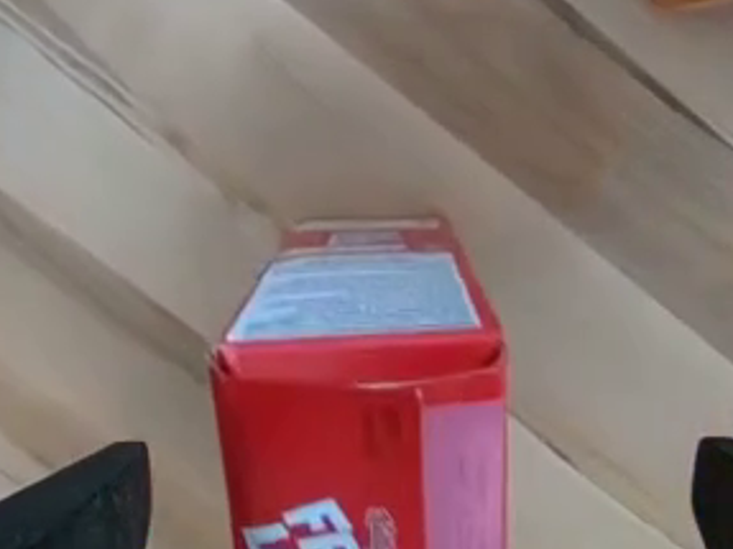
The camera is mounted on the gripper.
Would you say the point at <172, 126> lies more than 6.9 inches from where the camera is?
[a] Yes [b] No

[a]

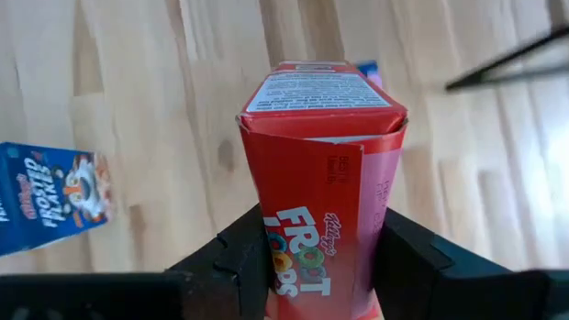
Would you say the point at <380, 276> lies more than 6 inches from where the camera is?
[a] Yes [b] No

[b]

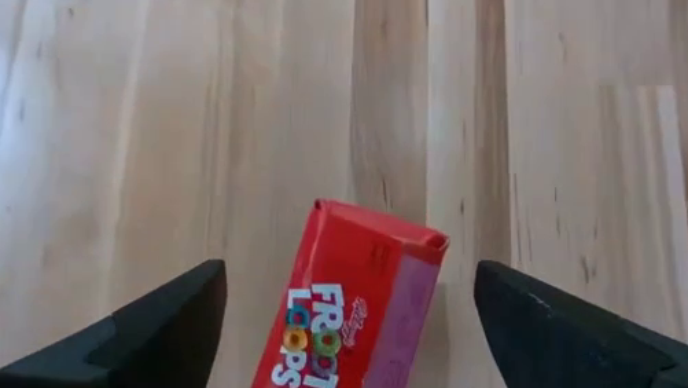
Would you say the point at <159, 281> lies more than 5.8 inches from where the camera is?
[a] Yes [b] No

[a]

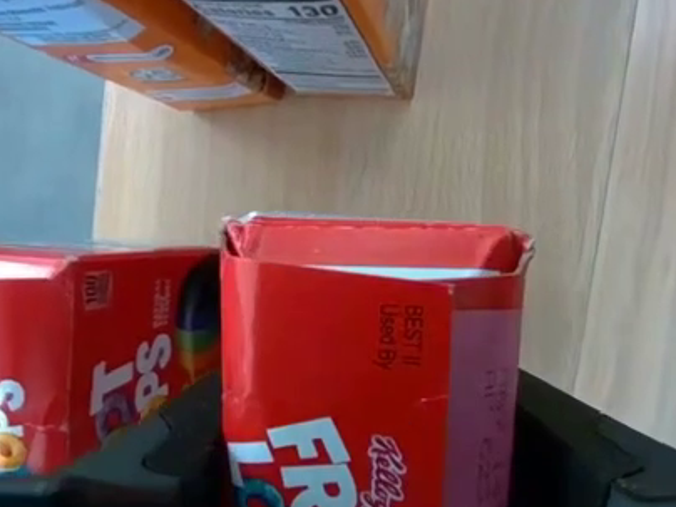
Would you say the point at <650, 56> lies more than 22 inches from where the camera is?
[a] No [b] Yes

[a]

